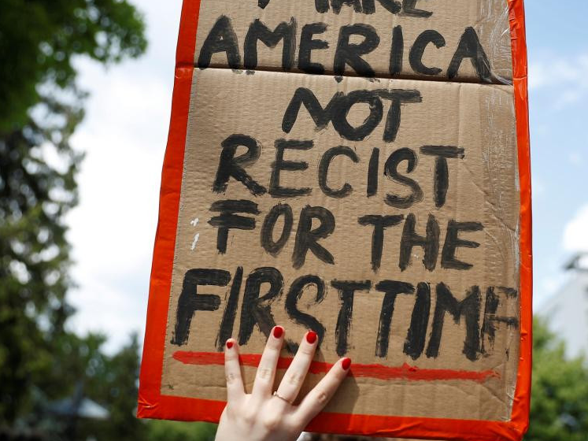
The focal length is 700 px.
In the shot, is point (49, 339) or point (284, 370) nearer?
point (284, 370)

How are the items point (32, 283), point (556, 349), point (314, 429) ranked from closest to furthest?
point (314, 429)
point (32, 283)
point (556, 349)

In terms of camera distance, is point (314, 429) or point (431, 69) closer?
point (314, 429)

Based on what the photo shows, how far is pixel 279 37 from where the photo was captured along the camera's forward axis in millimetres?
1858

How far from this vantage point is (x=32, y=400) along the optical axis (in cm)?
1720

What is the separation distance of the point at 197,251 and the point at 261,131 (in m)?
0.34

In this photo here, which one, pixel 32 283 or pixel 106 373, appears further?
pixel 106 373

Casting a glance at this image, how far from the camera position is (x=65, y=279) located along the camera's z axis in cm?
1724

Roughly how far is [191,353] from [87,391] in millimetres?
45557

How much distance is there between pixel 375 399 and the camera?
160 centimetres

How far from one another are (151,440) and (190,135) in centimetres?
4048

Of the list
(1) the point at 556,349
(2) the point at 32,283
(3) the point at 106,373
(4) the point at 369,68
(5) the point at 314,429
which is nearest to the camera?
(5) the point at 314,429

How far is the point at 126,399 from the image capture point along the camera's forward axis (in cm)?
5004

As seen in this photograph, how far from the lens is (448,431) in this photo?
5.27ft

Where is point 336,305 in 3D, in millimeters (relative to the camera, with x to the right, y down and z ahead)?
(101, 201, 1650)

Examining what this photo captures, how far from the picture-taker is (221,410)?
160cm

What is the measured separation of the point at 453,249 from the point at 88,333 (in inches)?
1581

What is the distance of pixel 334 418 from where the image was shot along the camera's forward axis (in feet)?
5.11

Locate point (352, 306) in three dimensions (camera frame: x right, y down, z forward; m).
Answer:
(0.14, 0.20, 1.65)

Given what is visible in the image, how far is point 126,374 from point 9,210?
36.3m

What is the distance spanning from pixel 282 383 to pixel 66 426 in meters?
38.3

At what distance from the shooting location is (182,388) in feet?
5.32

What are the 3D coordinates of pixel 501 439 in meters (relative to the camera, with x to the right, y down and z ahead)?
(0.48, 0.50, 1.59)
